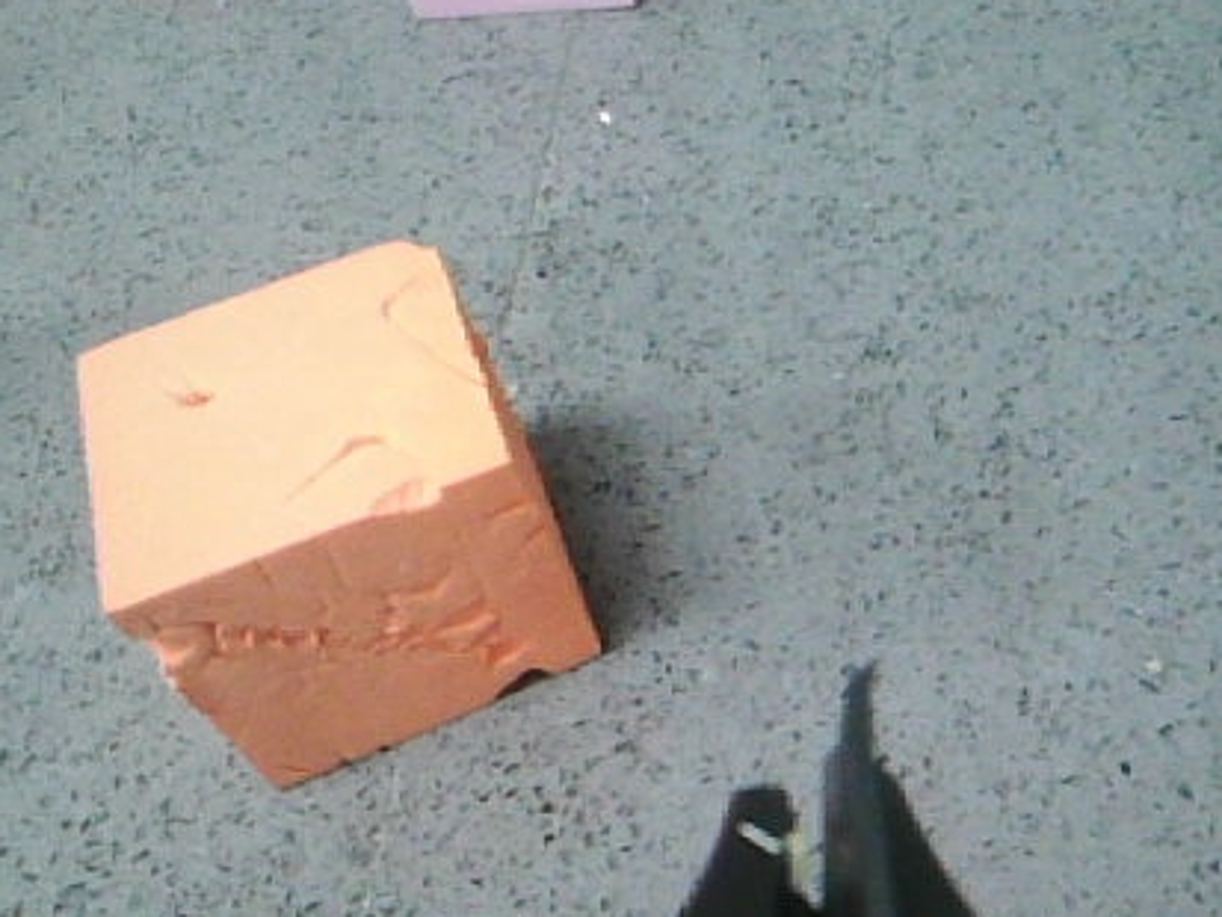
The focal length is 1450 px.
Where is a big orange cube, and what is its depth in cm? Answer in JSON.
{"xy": [332, 545], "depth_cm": 22.3}
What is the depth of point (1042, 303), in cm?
30.9
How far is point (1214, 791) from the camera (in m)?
0.24
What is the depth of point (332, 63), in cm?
39.8
